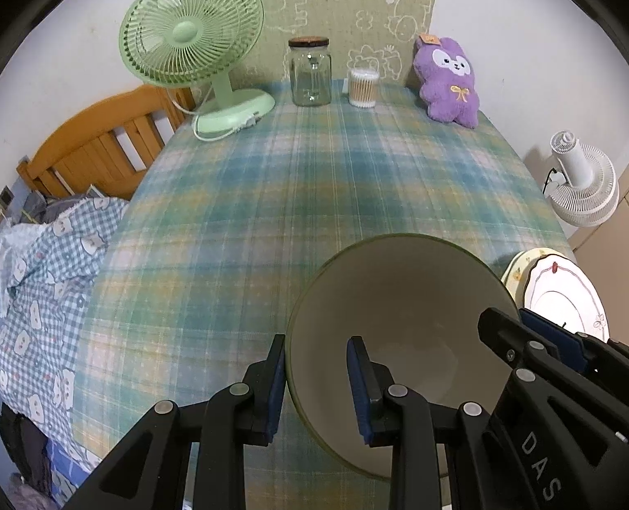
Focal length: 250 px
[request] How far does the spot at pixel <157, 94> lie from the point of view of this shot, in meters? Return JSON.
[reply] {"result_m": 0.439}
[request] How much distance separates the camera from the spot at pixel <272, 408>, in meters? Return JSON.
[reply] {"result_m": 0.069}
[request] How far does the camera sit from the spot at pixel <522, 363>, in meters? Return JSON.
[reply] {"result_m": 0.059}
